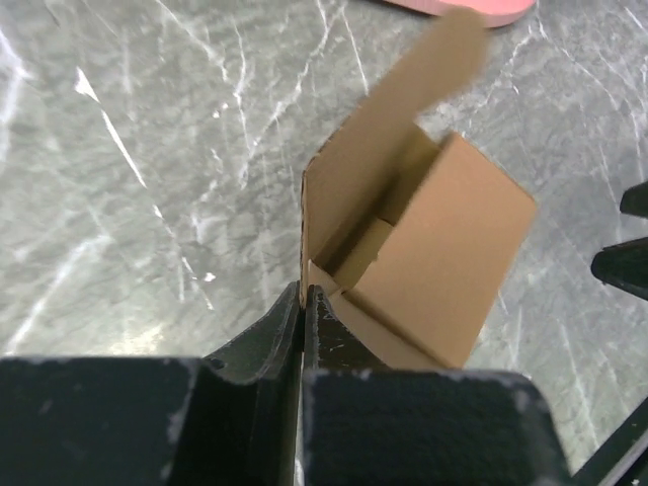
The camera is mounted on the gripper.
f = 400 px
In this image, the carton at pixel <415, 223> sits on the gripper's right.
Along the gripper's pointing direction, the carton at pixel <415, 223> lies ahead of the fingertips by 1.6 in.
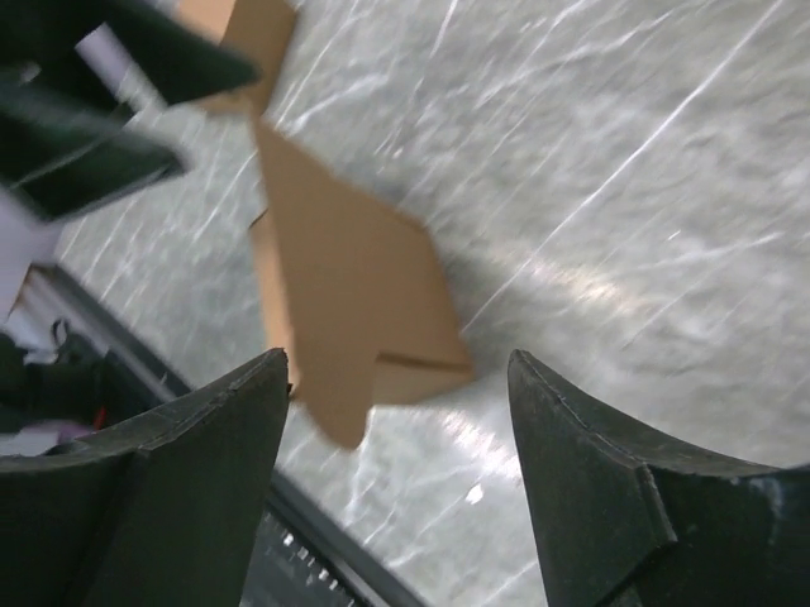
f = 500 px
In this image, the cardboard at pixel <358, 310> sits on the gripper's left.
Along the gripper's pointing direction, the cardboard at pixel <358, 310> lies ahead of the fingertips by 2.3 in.
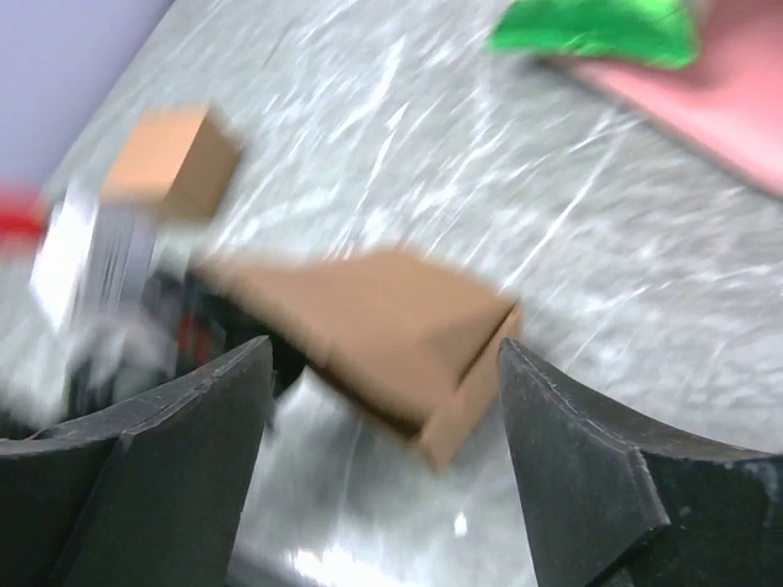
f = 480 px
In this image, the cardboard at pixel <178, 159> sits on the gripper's left.
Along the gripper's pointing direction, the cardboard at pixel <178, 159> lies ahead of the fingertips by 12.8 in.
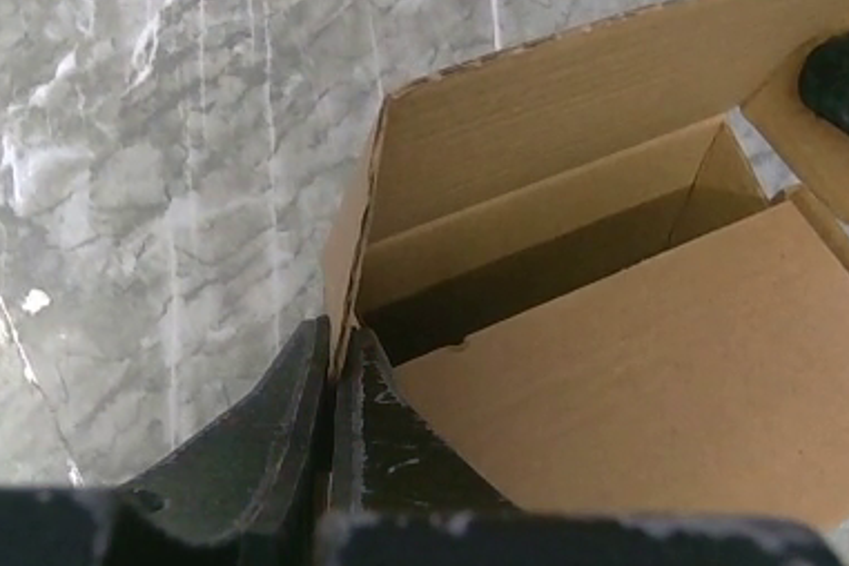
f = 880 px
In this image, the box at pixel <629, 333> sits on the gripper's right.
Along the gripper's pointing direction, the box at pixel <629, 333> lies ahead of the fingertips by 0.5 in.
